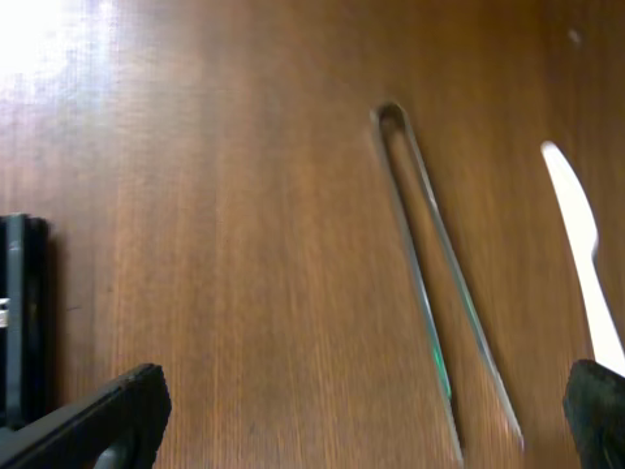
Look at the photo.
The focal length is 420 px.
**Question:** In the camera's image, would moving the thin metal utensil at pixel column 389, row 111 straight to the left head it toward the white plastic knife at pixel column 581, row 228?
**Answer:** No.

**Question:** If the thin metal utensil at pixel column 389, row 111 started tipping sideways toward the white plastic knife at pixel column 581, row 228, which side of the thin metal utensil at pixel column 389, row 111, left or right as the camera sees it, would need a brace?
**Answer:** Right.

